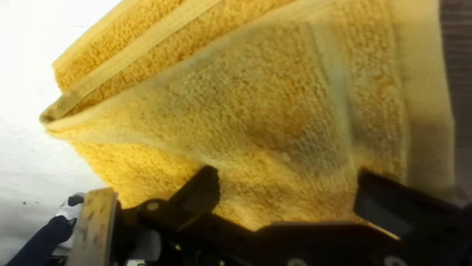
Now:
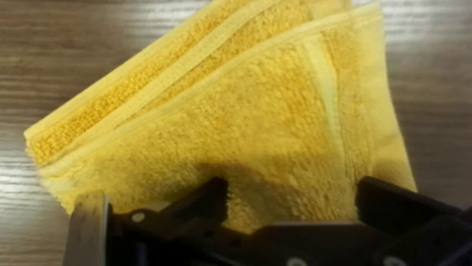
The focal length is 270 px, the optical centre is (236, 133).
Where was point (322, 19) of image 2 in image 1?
out of view
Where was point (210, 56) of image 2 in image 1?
moved
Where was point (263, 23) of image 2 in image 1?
out of view
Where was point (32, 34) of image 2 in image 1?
out of view
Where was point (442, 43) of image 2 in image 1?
out of view
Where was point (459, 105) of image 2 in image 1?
out of view
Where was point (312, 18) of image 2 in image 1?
out of view
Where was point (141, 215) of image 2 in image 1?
on the gripper
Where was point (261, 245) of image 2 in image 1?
on the gripper
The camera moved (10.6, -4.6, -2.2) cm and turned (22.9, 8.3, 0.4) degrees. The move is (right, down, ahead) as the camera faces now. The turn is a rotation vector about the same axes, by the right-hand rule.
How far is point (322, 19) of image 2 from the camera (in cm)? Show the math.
Match in image 1: out of view, so can't triangulate
Depth: about 12.8 cm
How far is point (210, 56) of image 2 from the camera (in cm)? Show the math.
Match in image 1: it moved, so can't triangulate
Depth: about 13.0 cm
